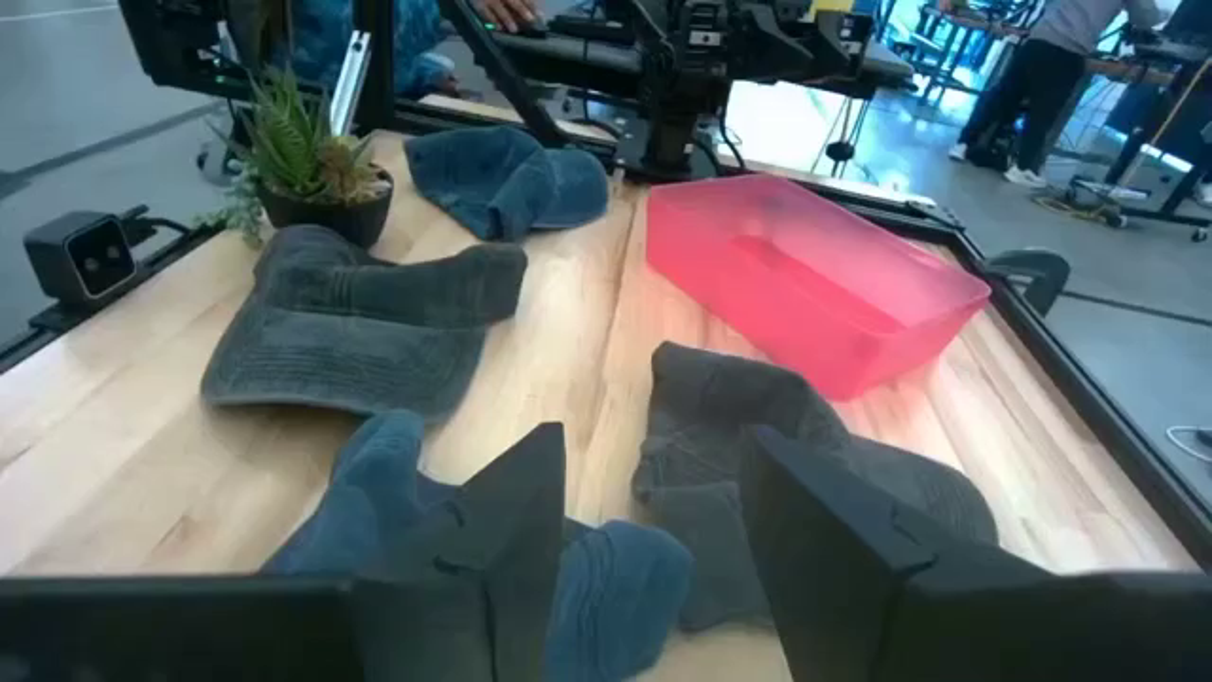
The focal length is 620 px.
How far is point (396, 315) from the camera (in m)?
0.388
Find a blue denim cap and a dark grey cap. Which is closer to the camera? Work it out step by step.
Blue denim cap: pixel (516, 188), depth ≈ 57.2 cm
Dark grey cap: pixel (355, 332), depth ≈ 36.6 cm
Comparison: 36.6 < 57.2
Answer: dark grey cap
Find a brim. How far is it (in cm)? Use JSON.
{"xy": [578, 205], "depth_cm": 62.7}
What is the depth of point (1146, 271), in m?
3.203
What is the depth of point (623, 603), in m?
0.254
